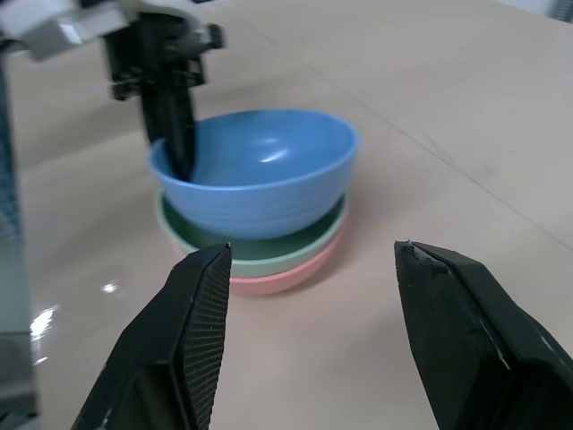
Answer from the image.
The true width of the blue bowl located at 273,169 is 0.12 m.
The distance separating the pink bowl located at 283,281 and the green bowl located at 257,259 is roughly 0.02 m.
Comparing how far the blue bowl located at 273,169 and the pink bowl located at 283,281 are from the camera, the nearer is the pink bowl.
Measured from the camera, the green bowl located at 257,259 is 0.23 m away.
